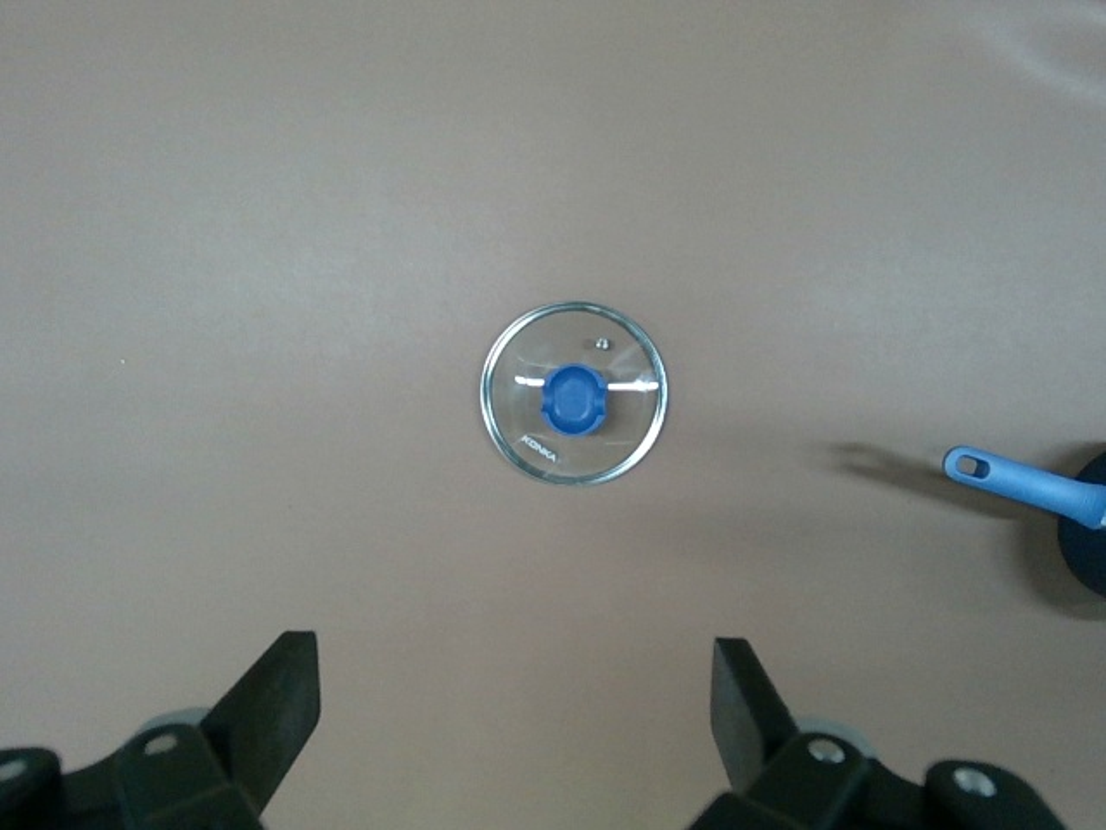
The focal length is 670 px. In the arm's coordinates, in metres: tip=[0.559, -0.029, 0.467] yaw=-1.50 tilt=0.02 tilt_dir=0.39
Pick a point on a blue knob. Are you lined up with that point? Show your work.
Blue knob: pixel (574, 393)
Going straight down, the gripper lands at: (551, 452)
Offset right in the picture ≈ 0.022 m
Offset up in the picture ≈ 0.057 m
Picture right, in the arm's axes = (cos(yaw), sin(yaw)) = (cos(-1.50), sin(-1.50)) = (0.071, -0.997)
Picture up, in the arm's axes = (-sin(yaw), cos(yaw)) = (0.997, 0.071)
Move = offset right × picture right + offset up × picture up = 0.022 × (0.071, -0.997) + 0.057 × (0.997, 0.071) = (0.058, -0.018) m
Target = tip + move = (0.559, -0.029) + (0.058, -0.018) = (0.617, -0.047) m
Distance to move = √(0.058² + (-0.018)²) = 0.061 m
Lined up (within 0.02 m)? 0.061 ≥ 0.02, so no
